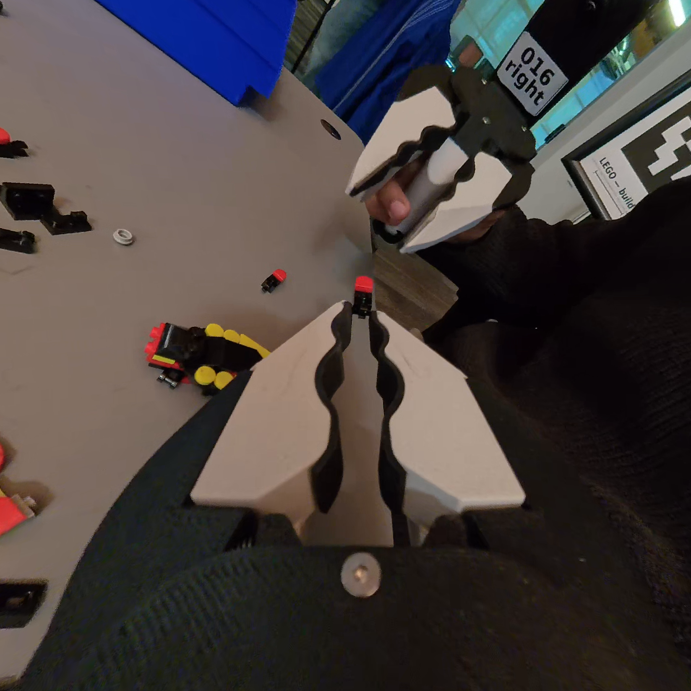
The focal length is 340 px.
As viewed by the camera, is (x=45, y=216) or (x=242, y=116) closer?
(x=45, y=216)

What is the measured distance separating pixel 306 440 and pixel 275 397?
17 mm

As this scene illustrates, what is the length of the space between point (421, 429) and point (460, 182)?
0.486 ft

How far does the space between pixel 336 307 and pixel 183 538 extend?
8.6cm

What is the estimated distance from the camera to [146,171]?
214 millimetres

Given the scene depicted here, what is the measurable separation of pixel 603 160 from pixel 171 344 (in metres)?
0.824

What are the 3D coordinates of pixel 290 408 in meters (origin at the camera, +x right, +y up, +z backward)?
(-0.013, -0.016, -0.085)

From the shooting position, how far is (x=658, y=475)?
0.177 meters

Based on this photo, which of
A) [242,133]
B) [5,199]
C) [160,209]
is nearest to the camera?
[5,199]

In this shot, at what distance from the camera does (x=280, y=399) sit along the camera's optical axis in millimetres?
88

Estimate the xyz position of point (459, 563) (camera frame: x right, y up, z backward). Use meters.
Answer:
(0.018, -0.033, -0.051)

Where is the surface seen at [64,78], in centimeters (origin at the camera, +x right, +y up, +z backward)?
(-16.4, 15.7, -21.0)

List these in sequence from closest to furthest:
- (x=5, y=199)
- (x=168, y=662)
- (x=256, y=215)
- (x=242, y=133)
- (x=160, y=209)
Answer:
1. (x=168, y=662)
2. (x=5, y=199)
3. (x=160, y=209)
4. (x=256, y=215)
5. (x=242, y=133)

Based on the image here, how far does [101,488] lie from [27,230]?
0.373 feet

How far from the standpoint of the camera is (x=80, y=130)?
0.198m

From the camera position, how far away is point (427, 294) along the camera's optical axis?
2.123 meters

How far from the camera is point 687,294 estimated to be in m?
0.207

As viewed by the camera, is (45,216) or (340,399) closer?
(45,216)

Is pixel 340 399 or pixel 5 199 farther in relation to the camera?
pixel 340 399

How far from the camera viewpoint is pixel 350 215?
370 mm

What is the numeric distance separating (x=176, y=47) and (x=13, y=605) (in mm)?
374

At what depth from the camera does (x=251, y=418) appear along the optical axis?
3.26 inches

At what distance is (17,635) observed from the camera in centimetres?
9.7
